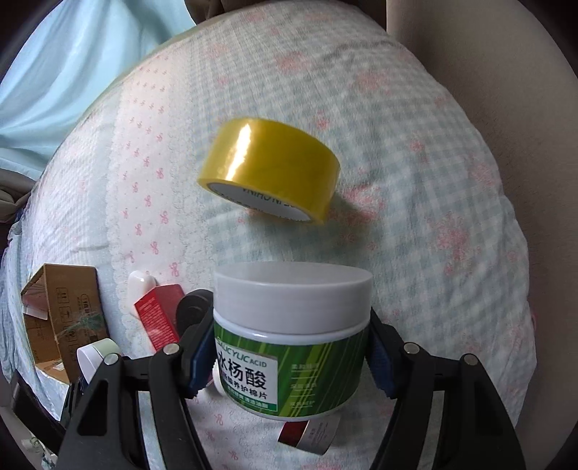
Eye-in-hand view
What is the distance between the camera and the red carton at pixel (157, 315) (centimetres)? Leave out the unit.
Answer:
17.9
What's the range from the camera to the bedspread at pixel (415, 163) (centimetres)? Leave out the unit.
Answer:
17.4
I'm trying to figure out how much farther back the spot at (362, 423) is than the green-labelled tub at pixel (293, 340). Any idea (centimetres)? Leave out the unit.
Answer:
9.4
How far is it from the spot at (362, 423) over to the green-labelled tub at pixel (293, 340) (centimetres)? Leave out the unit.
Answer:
18.8
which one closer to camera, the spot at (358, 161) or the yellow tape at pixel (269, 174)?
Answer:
yellow tape at pixel (269, 174)
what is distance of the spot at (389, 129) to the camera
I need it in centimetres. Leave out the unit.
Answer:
18.2
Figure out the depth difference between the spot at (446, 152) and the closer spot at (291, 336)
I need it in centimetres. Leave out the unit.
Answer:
10.4
